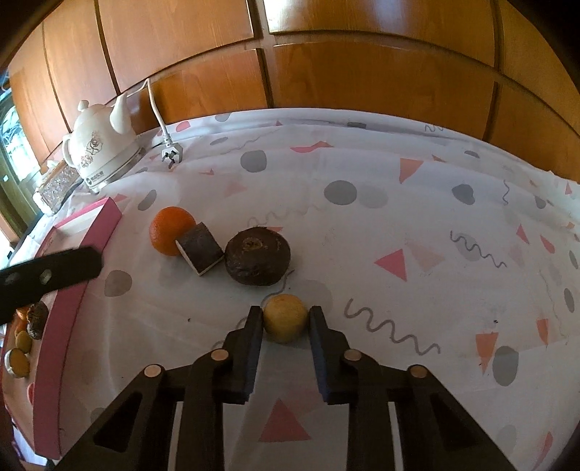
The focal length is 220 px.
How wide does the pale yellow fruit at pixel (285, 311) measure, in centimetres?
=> 2.4
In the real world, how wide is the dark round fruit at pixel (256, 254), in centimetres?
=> 4.2
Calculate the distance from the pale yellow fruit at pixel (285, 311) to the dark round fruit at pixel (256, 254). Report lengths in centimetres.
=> 4.2
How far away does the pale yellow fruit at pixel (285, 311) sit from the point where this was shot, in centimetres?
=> 11.0
